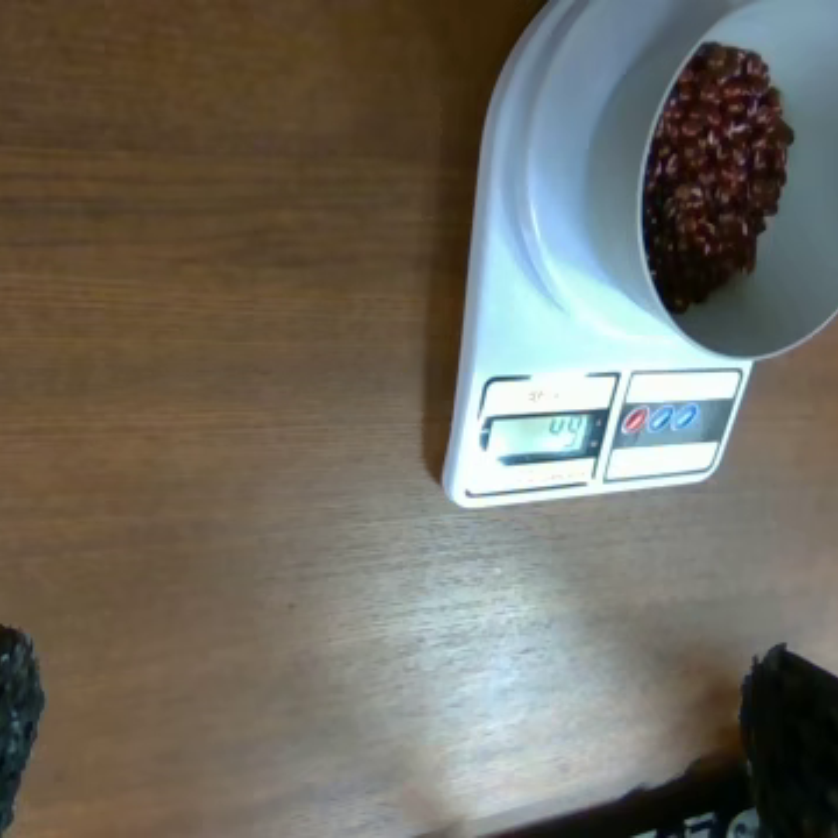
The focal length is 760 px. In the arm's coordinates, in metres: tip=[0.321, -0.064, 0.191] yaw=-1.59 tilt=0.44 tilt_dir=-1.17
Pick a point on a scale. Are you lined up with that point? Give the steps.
Scale: at (597, 403)
Spot straight below the gripper: (182, 365)
Error right in the image ~ 0.173 m
Error up in the image ~ -0.026 m
Image right, in the arm's axes = (cos(yaw), sin(yaw)) = (cos(-1.59), sin(-1.59)) = (-0.019, -1.000)
Image up, in the arm's axes = (-sin(yaw), cos(yaw)) = (1.000, -0.019)
Move = error right * image right + error up * image up = 0.173 * (-0.019, -1.000) + (-0.026) * (1.000, -0.019) = (-0.029, -0.173) m
New position = tip + move = (0.321, -0.064) + (-0.029, -0.173) = (0.292, -0.237) m
Length of the move = sqrt((-0.029)**2 + (-0.173)**2) = 0.175 m
Lined up (within 0.02 m)? 0.175 >= 0.02, so no
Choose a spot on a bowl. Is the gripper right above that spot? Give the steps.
Bowl: at (818, 43)
Spot straight below the gripper: (182, 365)
Error right in the image ~ 0.211 m
Error up in the image ~ 0.114 m
Image right, in the arm's axes = (cos(yaw), sin(yaw)) = (cos(-1.59), sin(-1.59)) = (-0.019, -1.000)
Image up, in the arm's axes = (-sin(yaw), cos(yaw)) = (1.000, -0.019)
Move = error right * image right + error up * image up = 0.211 * (-0.019, -1.000) + 0.114 * (1.000, -0.019) = (0.110, -0.213) m
New position = tip + move = (0.321, -0.064) + (0.110, -0.213) = (0.431, -0.277) m
Length of the move = sqrt(0.110**2 + (-0.213)**2) = 0.240 m
Lined up (within 0.02 m)? 0.240 >= 0.02, so no
